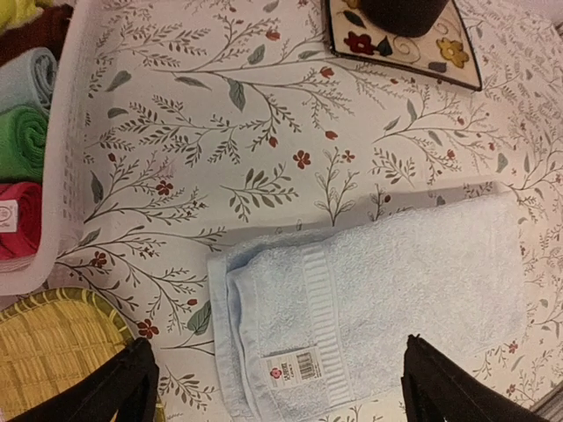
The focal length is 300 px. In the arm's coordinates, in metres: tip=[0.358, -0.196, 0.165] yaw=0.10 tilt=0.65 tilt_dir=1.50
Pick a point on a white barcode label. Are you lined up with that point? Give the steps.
White barcode label: at (290, 369)
Where the gripper would land if it went straight down: (257, 306)
Gap right in the picture: about 0.028 m
Gap up in the picture: about -0.056 m
Picture right, in the arm's axes = (cos(yaw), sin(yaw)) = (cos(0.10), sin(0.10)) = (0.995, 0.100)
Picture up, in the arm's axes = (-sin(yaw), cos(yaw)) = (-0.100, 0.995)
Move = gap right * picture right + gap up * picture up = 0.028 * (0.995, 0.100) + (-0.056) * (-0.100, 0.995) = (0.033, -0.053) m
Goal = tip + move = (0.358, -0.196) + (0.033, -0.053) = (0.391, -0.249) m
Length of the move = sqrt(0.033^2 + (-0.053)^2) = 0.062 m
Lined up (within 0.02 m)? 0.062 >= 0.02, so no
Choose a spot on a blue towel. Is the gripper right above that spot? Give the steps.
Blue towel: at (28, 87)
Where the gripper would land if it went straight down: (257, 306)
Gap right in the picture: about -0.220 m
Gap up in the picture: about 0.178 m
Picture right, in the arm's axes = (cos(yaw), sin(yaw)) = (cos(0.10), sin(0.10)) = (0.995, 0.100)
Picture up, in the arm's axes = (-sin(yaw), cos(yaw)) = (-0.100, 0.995)
Move = gap right * picture right + gap up * picture up = -0.220 * (0.995, 0.100) + 0.178 * (-0.100, 0.995) = (-0.237, 0.155) m
Goal = tip + move = (0.358, -0.196) + (-0.237, 0.155) = (0.121, -0.041) m
Length of the move = sqrt((-0.237)^2 + 0.155^2) = 0.283 m
Lined up (within 0.02 m)? 0.283 >= 0.02, so no
